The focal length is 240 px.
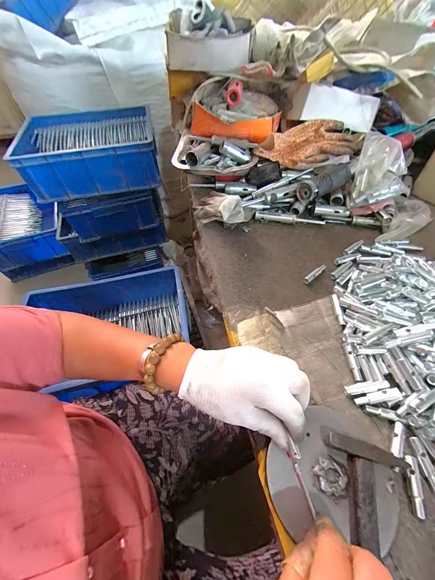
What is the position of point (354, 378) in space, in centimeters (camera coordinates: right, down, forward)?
(17.7, 11.5, 31.0)

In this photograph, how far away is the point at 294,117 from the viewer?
1.744ft

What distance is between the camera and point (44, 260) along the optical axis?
39.72 inches

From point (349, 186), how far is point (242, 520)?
2.835ft

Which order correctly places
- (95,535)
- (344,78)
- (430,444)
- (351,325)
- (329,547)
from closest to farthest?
(329,547) → (95,535) → (430,444) → (351,325) → (344,78)

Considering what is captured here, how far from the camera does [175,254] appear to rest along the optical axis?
1093mm

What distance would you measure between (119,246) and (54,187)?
0.31 meters

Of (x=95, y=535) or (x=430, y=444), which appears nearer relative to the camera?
(x=95, y=535)

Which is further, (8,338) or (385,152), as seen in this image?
(385,152)

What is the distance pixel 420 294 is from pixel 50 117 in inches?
44.46

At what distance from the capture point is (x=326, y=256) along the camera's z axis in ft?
1.44

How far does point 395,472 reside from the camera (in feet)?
0.83

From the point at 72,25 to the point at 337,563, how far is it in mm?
1313

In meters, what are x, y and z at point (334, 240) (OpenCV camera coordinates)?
(0.222, -0.094, 0.457)

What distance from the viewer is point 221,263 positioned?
428 mm

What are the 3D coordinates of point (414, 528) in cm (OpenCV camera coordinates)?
(18.8, 22.9, 23.0)

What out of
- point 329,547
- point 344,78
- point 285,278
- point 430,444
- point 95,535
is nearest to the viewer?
point 329,547

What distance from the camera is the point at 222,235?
0.46 meters

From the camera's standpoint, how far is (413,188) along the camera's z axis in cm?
52.8

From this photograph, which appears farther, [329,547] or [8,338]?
[8,338]

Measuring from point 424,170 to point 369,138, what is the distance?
15.0 centimetres

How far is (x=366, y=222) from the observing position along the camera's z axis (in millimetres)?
474

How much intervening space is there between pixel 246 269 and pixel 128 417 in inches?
12.98
